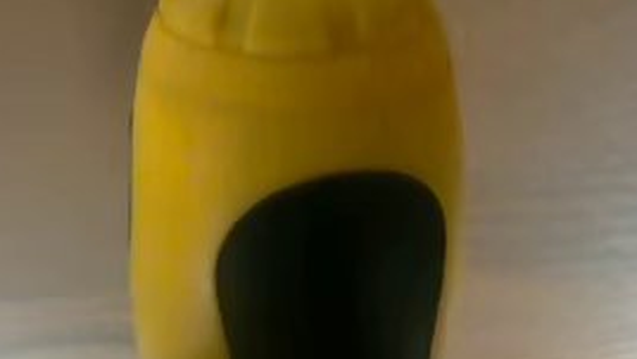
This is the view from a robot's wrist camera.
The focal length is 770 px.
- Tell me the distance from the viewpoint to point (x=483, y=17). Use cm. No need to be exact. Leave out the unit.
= 19
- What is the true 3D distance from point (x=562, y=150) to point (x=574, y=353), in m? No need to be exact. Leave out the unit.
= 0.06
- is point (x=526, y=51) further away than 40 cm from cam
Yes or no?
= No
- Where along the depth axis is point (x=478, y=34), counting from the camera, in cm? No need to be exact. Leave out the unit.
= 19
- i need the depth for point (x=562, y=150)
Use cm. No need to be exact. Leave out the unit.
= 20
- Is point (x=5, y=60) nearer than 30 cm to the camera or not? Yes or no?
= Yes
